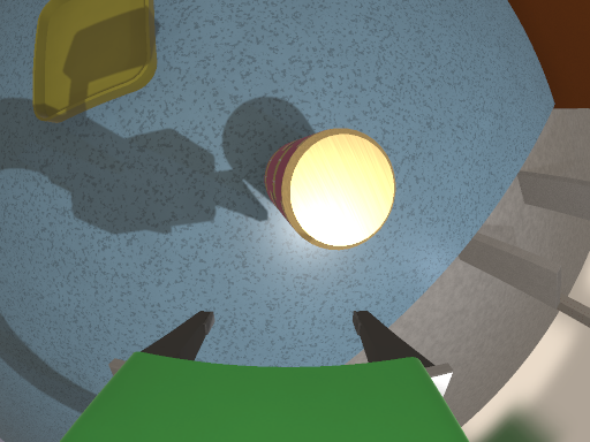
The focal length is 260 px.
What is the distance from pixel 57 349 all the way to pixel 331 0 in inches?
22.52

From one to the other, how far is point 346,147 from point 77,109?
253 millimetres

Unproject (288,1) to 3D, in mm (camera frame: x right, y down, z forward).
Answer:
(-7, -230, 206)

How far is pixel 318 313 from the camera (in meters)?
0.29

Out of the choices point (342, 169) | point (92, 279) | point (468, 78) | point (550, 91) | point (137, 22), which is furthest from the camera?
point (550, 91)

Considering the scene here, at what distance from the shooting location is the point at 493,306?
1.77 m

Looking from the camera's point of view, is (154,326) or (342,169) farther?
(154,326)

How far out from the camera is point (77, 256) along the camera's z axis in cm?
21.7

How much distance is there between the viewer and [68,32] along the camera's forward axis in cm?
15.4

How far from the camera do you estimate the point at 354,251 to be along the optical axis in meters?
0.28

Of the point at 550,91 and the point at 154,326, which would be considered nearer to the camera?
the point at 154,326

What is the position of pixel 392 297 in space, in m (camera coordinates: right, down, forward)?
(0.126, 0.099, 0.311)

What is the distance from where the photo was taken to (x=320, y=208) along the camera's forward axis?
0.15 meters

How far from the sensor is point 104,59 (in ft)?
0.58

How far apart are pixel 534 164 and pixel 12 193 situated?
279.2 centimetres

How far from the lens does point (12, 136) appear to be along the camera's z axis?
0.16 meters

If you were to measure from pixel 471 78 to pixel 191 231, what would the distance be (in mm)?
408
